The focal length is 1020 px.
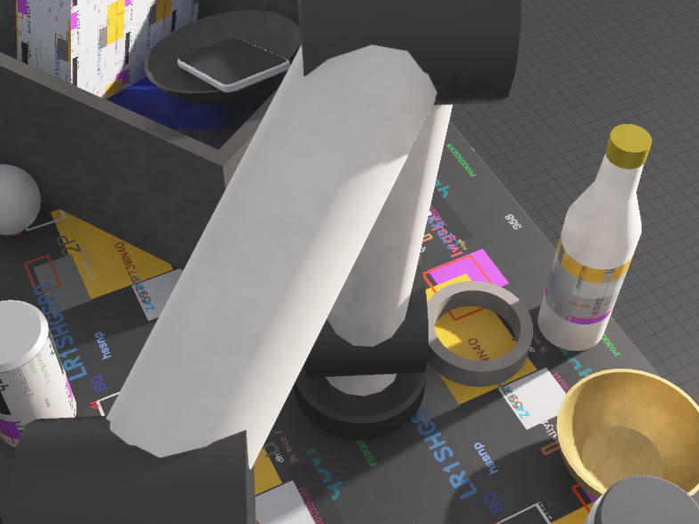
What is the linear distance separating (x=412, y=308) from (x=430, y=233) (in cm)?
23.3

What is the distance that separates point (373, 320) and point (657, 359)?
1.452 m

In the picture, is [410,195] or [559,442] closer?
[410,195]

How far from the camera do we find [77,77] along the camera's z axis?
94.0 cm

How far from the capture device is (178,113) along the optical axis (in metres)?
1.047

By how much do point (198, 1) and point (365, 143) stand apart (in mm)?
720

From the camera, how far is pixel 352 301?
69.3cm

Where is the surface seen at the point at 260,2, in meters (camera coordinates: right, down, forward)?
(-0.094, -0.275, 1.073)

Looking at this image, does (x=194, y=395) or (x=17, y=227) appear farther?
(x=17, y=227)

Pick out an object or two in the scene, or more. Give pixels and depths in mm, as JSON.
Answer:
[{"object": "phone", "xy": [233, 65], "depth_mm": 963}, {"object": "can", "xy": [26, 371], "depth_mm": 746}, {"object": "bowl", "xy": [213, 32], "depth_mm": 1058}]

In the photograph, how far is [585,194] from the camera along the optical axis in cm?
79.5

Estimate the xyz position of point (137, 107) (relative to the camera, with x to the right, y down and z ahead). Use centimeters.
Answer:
(-21.7, -15.8, 104.2)

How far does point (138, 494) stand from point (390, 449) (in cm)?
45.5

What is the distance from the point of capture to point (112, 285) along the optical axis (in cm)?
93.7

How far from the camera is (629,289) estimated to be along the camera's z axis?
84.32 inches

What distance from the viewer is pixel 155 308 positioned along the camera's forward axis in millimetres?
920

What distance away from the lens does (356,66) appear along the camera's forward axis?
43.2cm

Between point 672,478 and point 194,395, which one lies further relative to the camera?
point 672,478
